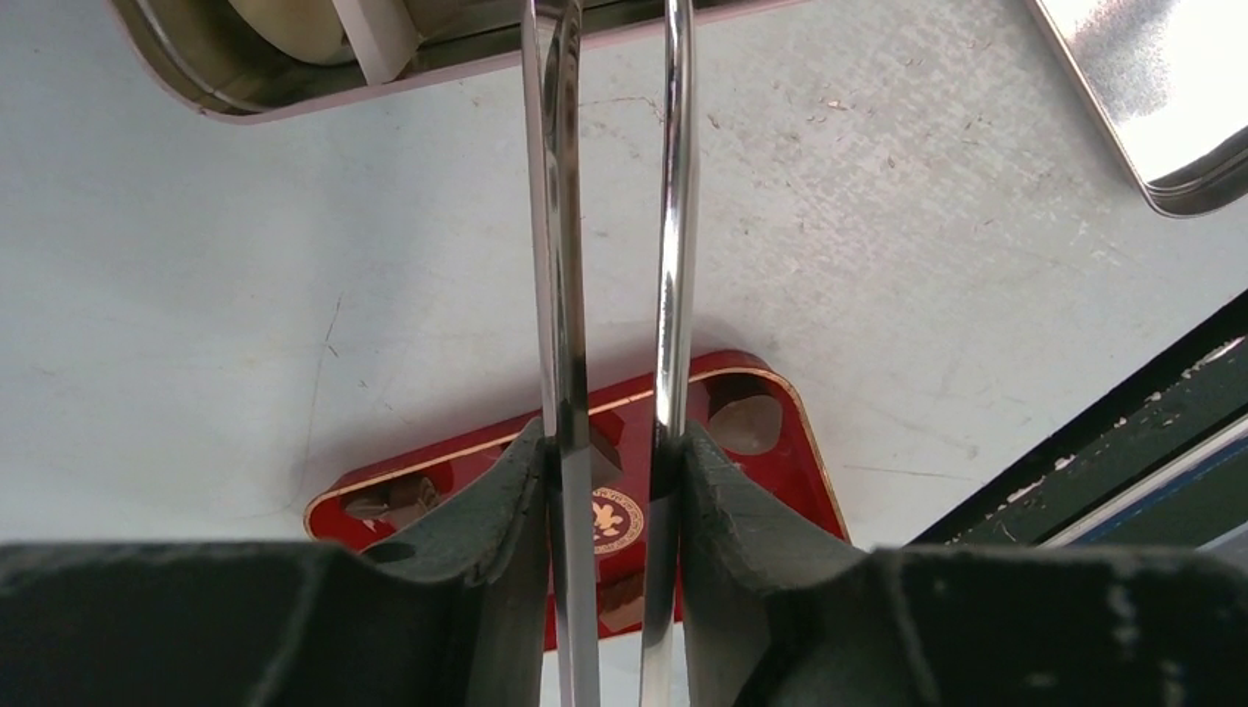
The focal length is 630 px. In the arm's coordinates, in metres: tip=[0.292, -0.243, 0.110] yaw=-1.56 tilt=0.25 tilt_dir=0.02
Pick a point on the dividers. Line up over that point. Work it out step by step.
Dividers: at (377, 30)
Going straight down, the gripper lands at: (621, 238)
Offset right in the picture: about -0.057 m
Offset up in the picture: about 0.077 m
Picture right, in the arm's axes = (cos(yaw), sin(yaw)) = (cos(-1.56), sin(-1.56)) = (0.011, -1.000)
Picture up, in the arm's axes = (-sin(yaw), cos(yaw)) = (1.000, 0.011)
Move = offset right * picture right + offset up * picture up = -0.057 * (0.011, -1.000) + 0.077 * (1.000, 0.011) = (0.076, 0.058) m
Goal = tip + move = (0.292, -0.243) + (0.076, 0.058) = (0.368, -0.185) m
Distance to move = sqrt(0.076^2 + 0.058^2) = 0.096 m
Lined up already (within 0.02 m)? 0.096 >= 0.02, so no
